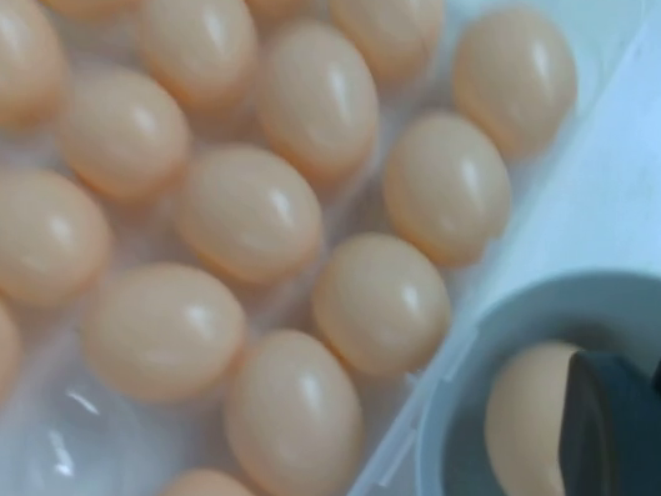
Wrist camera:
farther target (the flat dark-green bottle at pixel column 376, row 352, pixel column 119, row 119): Flat dark-green bottle not found.
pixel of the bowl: column 509, row 304
